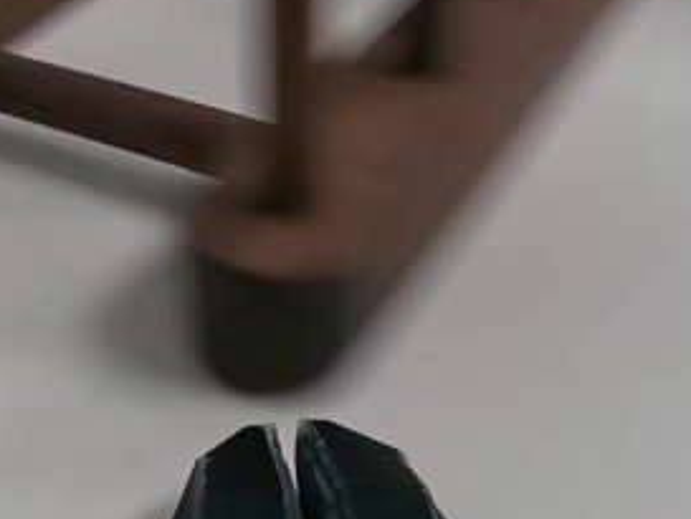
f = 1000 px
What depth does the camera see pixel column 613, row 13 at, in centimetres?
The camera is 23.0 cm from pixel column 613, row 13.
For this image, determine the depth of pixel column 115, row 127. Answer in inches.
I'd say 6.2 in.
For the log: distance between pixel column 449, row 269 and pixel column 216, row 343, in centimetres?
Straight line: 4.2 cm.
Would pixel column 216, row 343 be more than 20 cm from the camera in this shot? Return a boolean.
False
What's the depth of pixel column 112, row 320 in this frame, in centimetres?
I'd say 14.1 cm.
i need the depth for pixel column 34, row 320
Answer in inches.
5.5 in from the camera.
